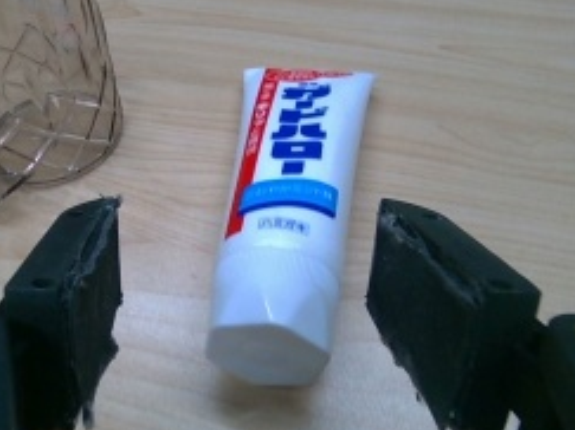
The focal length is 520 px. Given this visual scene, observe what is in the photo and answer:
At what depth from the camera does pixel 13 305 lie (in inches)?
2.62

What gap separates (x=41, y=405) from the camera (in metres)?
0.07

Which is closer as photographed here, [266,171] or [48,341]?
[48,341]

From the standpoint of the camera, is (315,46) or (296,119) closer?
(296,119)

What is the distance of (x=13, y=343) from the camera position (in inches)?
2.64

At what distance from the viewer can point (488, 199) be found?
21.5cm

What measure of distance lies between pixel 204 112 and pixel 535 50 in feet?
0.55

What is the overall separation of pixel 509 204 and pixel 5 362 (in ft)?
0.65

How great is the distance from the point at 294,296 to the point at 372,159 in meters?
0.10

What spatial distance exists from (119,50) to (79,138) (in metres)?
0.09

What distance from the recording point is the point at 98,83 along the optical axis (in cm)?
20.4

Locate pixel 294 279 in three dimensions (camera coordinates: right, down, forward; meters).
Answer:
(0.001, 0.018, 0.143)

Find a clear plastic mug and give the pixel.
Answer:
[1, 62]

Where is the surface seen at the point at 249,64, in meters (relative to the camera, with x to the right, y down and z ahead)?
(-0.021, -0.079, 0.270)

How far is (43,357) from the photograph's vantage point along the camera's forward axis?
2.70 inches

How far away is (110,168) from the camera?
0.723 ft

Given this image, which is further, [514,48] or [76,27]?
[514,48]

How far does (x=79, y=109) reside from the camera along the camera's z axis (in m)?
0.20

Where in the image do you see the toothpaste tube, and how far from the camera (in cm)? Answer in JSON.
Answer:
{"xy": [282, 242], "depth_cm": 15.0}
